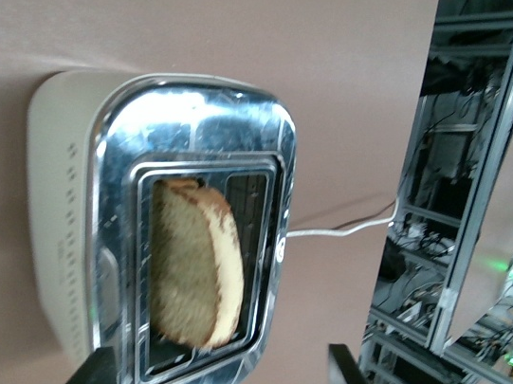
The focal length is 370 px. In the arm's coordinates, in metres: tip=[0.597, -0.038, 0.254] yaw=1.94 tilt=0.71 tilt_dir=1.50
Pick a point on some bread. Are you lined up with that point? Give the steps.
Bread: at (197, 283)
Spot straight below the gripper: (147, 280)
Offset right in the picture ≈ 0.022 m
Offset up in the picture ≈ -0.001 m
Picture right, in the arm's axes = (cos(yaw), sin(yaw)) = (cos(1.94), sin(1.94)) = (-0.361, 0.933)
Picture up, in the arm's axes = (-sin(yaw), cos(yaw)) = (-0.933, -0.361)
Move = offset right × picture right + offset up × picture up = 0.022 × (-0.361, 0.933) + (-0.001) × (-0.933, -0.361) = (-0.007, 0.021) m
Goal = tip + move = (0.597, -0.038) + (-0.007, 0.021) = (0.590, -0.017) m
Length of the move = √((-0.007)² + 0.021²) = 0.022 m
Lined up (within 0.02 m)? 0.022 ≥ 0.02, so no
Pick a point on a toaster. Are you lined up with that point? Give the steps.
Toaster: at (110, 133)
Spot straight below the gripper: (147, 280)
Offset right in the picture ≈ -0.009 m
Offset up in the picture ≈ 0.088 m
Picture right, in the arm's axes = (cos(yaw), sin(yaw)) = (cos(1.94), sin(1.94)) = (-0.361, 0.933)
Picture up, in the arm's axes = (-sin(yaw), cos(yaw)) = (-0.933, -0.361)
Move = offset right × picture right + offset up × picture up = -0.009 × (-0.361, 0.933) + 0.088 × (-0.933, -0.361) = (-0.079, -0.040) m
Goal = tip + move = (0.597, -0.038) + (-0.079, -0.040) = (0.518, -0.078) m
Length of the move = √((-0.079)² + (-0.040)²) = 0.089 m
Lined up (within 0.02 m)? 0.089 ≥ 0.02, so no
